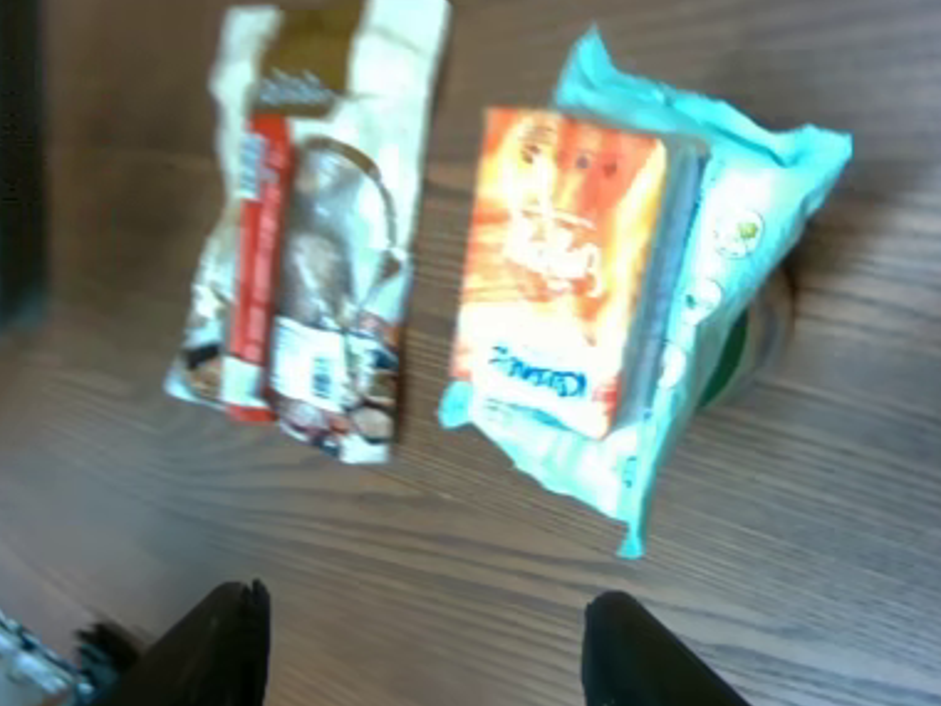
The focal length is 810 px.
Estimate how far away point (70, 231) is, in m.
0.586
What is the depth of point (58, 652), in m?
0.673
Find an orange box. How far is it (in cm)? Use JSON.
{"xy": [573, 174], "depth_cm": 19.2}
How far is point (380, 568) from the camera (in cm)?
43.0
